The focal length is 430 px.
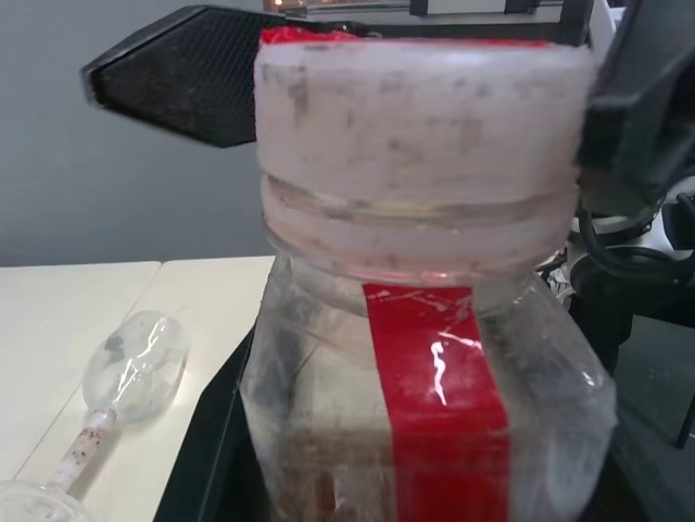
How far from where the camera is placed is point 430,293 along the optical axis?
0.194ft

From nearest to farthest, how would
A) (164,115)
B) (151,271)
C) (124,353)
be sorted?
1. (164,115)
2. (124,353)
3. (151,271)

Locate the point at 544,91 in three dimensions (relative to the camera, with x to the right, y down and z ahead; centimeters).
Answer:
(2.6, -2.3, 5.5)

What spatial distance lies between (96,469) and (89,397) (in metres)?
0.051

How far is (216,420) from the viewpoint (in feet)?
0.205

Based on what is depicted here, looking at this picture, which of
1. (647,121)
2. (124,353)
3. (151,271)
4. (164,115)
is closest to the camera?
(647,121)

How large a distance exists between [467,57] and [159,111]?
0.158ft

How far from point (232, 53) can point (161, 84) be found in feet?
0.054

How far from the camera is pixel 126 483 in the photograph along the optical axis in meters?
0.297

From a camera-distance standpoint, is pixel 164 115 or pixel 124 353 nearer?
pixel 164 115

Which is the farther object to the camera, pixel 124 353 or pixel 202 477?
pixel 124 353

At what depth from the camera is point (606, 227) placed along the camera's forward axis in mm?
246

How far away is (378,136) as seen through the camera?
0.056 metres

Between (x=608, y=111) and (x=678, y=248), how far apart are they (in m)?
0.256

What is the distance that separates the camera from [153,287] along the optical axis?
1.762 ft

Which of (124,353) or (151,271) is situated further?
(151,271)

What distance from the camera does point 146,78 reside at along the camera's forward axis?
2.60 inches

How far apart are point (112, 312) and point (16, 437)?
0.170m

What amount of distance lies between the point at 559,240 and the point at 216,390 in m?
0.057

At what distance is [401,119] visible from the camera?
0.055m

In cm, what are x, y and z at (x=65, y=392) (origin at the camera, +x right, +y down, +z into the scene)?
(-25.9, 11.7, 38.8)

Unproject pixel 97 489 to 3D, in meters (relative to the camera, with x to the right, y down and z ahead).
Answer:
(-0.174, 0.157, 0.293)

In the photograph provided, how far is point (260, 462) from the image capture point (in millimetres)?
61
